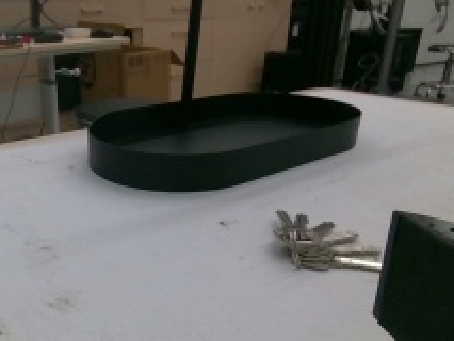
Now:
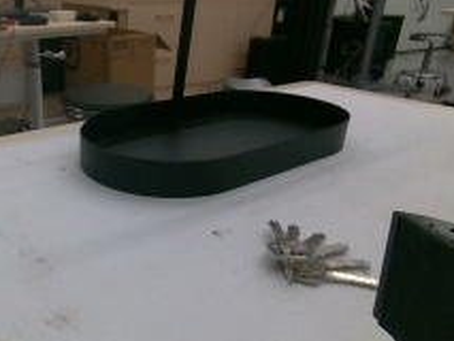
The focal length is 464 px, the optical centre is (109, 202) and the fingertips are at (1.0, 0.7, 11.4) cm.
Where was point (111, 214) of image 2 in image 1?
[118, 206]
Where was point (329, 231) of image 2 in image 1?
[338, 220]
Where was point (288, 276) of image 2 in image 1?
[295, 261]
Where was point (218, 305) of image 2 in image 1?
[223, 289]
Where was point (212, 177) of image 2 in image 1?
[220, 172]
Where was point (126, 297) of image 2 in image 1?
[130, 281]
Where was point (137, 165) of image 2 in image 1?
[144, 159]
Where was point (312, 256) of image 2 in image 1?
[320, 243]
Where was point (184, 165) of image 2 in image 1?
[191, 159]
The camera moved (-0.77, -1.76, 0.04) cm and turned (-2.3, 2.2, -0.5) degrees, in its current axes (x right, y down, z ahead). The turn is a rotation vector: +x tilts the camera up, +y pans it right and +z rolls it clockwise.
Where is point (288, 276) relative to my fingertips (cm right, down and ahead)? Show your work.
In image 1: (295, 261)
Lens distortion: small
Corrected for the turn = (295, 261) rotated by (2.3, -2.2, 0.5) degrees = (273, 243)
Shift in y = 243 - 276 = -33 px
Pixels from centre = 243 - 202 = 41 px
Depth = (focal length * move down - pixels from centre * move ahead) / shift = (464 * (-1.76) - 41 * 0.04) / (-33) = (-816.64 - 1.64) / (-33) = -818.28 / (-33) = 24.8 cm
Right of the camera = (x - centre x) * depth / focal length = (288 - 109) * 24.8 / 464 = 9.6 cm
Down from the camera = (y - centre y) * depth / focal length = (276 - 202) * 24.8 / 464 = 4.0 cm
Offset = (right, down, depth) - fingertips = (9.6, 4.0, 24.8) - (1.0, 0.7, 11.4) = (8.6, 3.3, 13.4) cm
Is that point where the fingertips would close? no
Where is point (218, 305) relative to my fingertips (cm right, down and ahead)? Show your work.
In image 1: (223, 289)
Lens distortion: small
Corrected for the turn = (223, 289) rotated by (2.3, -2.2, 0.5) degrees = (203, 270)
Shift in y = 270 - 305 = -35 px
Pixels from centre = 270 - 202 = 68 px
Depth = (focal length * move down - pixels from centre * move ahead) / shift = (464 * (-1.76) - 68 * 0.04) / (-35) = (-816.64 - 2.72) / (-35) = -819.36 / (-35) = 23.4 cm
Right of the camera = (x - centre x) * depth / focal length = (218 - 109) * 23.4 / 464 = 5.5 cm
Down from the camera = (y - centre y) * depth / focal length = (305 - 202) * 23.4 / 464 = 5.2 cm
Offset = (right, down, depth) - fingertips = (5.5, 5.2, 23.4) - (1.0, 0.7, 11.4) = (4.5, 4.5, 12.0) cm
Is that point where the fingertips would close? no
